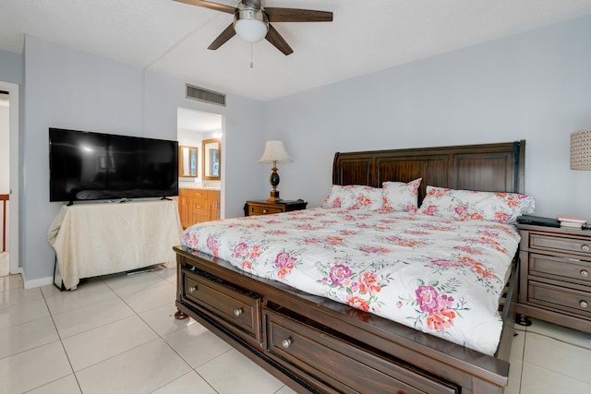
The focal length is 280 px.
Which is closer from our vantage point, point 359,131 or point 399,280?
point 399,280

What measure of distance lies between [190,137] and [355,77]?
434 centimetres

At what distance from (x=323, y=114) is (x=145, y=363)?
11.6 feet

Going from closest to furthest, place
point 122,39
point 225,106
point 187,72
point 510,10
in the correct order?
point 510,10
point 122,39
point 187,72
point 225,106

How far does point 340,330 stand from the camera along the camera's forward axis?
1.18 meters

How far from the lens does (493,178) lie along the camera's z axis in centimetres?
270

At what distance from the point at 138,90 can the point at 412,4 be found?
314 cm

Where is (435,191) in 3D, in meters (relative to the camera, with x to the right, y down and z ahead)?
(1.40, -0.06, 2.80)

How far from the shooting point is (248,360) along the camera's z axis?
1748mm

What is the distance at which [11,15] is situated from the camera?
2402 mm

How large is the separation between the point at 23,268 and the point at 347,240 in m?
3.45

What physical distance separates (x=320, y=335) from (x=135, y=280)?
265 cm

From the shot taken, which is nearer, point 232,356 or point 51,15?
point 232,356

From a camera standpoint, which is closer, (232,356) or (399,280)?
(399,280)

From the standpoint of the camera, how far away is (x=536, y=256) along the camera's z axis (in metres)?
2.15

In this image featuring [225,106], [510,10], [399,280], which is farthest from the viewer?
[225,106]

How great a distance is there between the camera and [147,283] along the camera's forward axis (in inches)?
118

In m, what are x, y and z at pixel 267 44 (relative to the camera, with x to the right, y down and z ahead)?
(-0.29, -1.57, 2.89)

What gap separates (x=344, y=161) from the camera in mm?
3777

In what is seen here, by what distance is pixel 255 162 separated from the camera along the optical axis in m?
4.90

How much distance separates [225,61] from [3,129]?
3.66 m

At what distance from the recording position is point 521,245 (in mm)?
2193

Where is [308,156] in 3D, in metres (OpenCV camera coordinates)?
(0.21, -0.63, 4.33)
